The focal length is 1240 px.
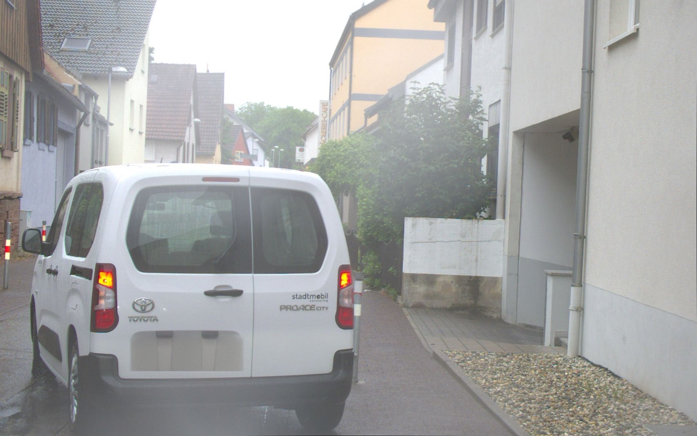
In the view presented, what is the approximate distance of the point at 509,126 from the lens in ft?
66.5

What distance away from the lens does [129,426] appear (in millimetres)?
7336

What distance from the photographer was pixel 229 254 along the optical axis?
7514 mm

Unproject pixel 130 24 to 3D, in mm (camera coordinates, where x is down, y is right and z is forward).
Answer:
(-8441, -9702, 55973)

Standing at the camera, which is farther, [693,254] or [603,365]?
[603,365]

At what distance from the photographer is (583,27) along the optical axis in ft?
45.6

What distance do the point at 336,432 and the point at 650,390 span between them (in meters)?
3.68

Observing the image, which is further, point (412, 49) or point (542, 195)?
point (412, 49)

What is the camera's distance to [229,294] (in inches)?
295

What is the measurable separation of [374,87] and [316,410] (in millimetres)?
46145

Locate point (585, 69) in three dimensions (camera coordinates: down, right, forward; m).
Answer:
(-1.58, 2.65, 13.81)

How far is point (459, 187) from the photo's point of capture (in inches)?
746

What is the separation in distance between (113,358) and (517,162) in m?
12.2

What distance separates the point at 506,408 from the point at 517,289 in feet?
29.3

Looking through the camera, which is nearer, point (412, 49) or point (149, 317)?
point (149, 317)

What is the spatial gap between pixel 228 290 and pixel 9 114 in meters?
17.2

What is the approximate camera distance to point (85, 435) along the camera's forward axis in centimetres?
730

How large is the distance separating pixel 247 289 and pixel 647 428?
310 centimetres

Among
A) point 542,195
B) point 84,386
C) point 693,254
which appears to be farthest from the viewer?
point 542,195

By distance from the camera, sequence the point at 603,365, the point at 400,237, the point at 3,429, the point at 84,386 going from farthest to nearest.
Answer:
the point at 400,237 > the point at 603,365 > the point at 3,429 > the point at 84,386

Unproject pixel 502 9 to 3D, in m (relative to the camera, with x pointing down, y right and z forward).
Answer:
(-3.50, 2.71, 21.56)

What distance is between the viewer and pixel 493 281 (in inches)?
735

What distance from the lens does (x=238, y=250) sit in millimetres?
7517
